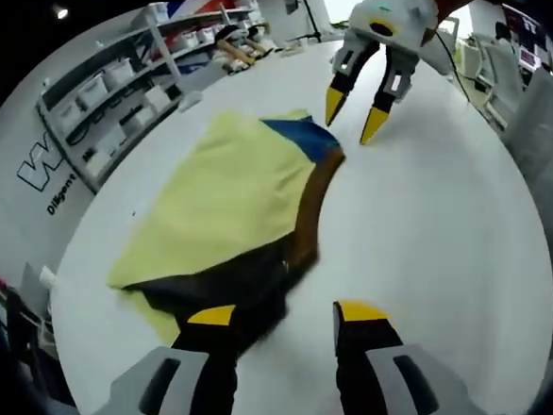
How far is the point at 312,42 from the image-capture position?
132.0cm

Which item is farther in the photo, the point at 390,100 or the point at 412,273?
the point at 390,100

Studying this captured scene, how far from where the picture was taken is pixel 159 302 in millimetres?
153

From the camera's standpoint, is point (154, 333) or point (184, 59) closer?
point (154, 333)

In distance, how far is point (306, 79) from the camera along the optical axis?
46.4cm

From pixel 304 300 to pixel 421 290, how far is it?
0.084 metres

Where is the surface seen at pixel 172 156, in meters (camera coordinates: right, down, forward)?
(-0.239, -0.117, 0.404)

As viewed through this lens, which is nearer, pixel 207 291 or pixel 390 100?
pixel 207 291

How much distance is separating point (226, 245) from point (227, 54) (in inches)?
65.04

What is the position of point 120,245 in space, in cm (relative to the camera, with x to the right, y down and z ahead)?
(-26.9, 6.2, 26.1)

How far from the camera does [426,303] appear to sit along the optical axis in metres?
0.094

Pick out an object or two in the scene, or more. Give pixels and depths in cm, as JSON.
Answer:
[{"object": "white table", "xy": [429, 231], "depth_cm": 12.4}, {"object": "folded garment", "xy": [229, 199], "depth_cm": 20.8}]

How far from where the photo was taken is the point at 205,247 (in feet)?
0.570

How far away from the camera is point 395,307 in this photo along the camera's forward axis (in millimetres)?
103

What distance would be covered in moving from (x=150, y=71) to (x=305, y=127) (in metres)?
2.966

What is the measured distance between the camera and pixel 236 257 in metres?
0.161

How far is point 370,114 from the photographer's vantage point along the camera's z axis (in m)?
0.191

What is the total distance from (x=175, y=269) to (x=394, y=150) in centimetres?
25.9
